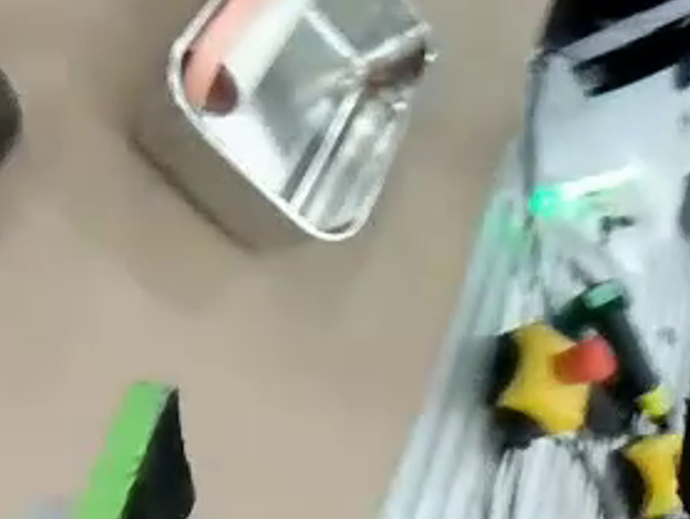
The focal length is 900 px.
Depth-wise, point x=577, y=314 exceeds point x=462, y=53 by 25.8 centimetres.
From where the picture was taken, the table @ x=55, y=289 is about 38.3 centimetres away.
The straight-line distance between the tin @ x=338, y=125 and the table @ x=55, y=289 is 21.0 centimetres.
